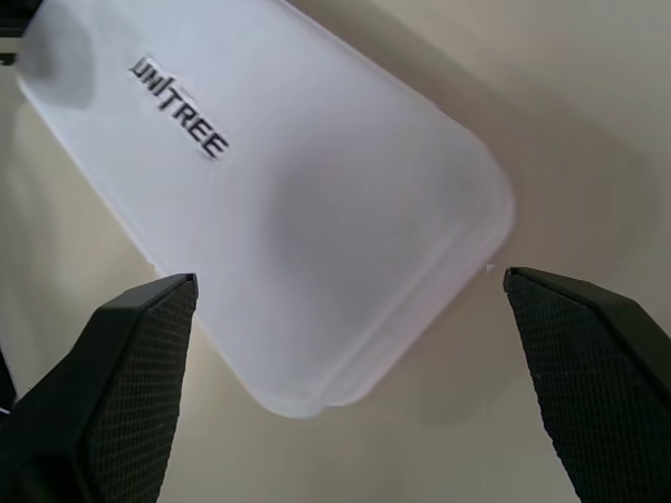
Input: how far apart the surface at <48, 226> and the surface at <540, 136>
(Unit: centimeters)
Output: 23.5 cm
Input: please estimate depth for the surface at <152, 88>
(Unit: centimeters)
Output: 16.4 cm or so.
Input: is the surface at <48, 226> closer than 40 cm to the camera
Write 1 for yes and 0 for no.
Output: 1
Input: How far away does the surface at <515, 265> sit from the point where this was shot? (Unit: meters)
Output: Somewhere near 0.121 m.
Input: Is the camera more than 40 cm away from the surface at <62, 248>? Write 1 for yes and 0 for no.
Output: 0
